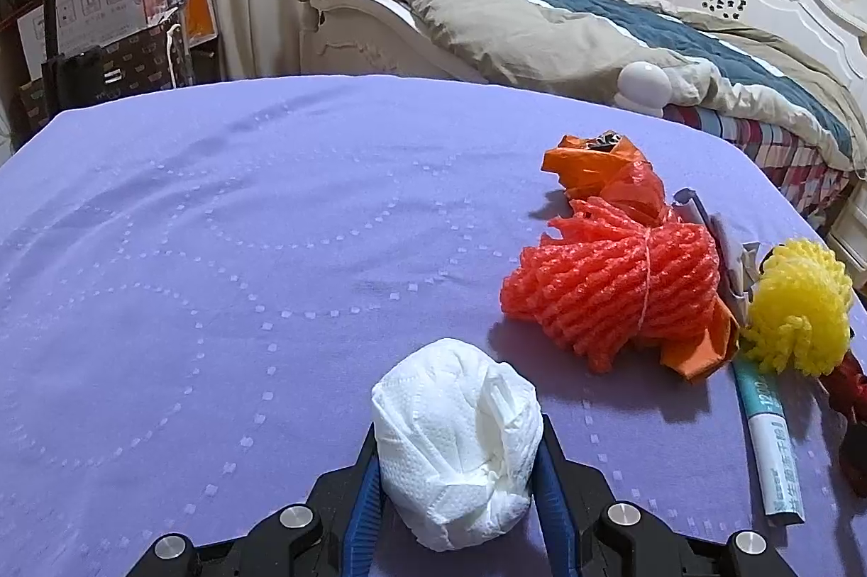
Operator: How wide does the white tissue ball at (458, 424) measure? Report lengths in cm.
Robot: 4.0
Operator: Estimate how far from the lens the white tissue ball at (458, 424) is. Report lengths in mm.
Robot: 101
